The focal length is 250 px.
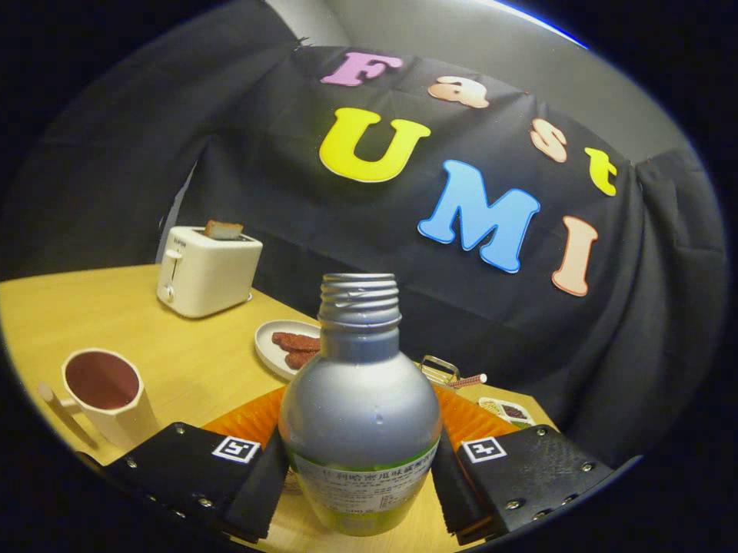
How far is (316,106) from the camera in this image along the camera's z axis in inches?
26.54

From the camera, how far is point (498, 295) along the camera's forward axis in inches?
26.11

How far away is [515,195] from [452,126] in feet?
1.06

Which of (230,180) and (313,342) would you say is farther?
(230,180)

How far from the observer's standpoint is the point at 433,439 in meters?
0.08

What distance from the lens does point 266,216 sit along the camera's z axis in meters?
0.71

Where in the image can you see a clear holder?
(440, 370)

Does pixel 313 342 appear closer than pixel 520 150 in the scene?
Yes

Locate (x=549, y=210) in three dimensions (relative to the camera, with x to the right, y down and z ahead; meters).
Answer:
(0.584, -0.252, 0.634)

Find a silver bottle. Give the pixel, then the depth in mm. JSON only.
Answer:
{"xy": [357, 415], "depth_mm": 71}

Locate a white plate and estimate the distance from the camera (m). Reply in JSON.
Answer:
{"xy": [271, 349], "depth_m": 0.379}

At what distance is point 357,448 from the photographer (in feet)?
0.21

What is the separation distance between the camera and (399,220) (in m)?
0.68

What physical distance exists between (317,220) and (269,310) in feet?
1.06

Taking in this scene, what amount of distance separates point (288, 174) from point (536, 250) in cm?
80.8

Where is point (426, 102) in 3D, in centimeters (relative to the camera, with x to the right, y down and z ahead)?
(20.4, -68.7, 64.5)

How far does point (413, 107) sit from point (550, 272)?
2.483 ft

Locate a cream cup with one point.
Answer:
[108, 395]

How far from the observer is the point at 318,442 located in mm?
68

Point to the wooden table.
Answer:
[91, 315]

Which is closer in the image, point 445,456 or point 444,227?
point 445,456

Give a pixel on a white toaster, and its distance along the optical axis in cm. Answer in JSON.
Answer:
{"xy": [206, 269], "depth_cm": 37.5}

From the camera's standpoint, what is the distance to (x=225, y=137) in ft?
2.33
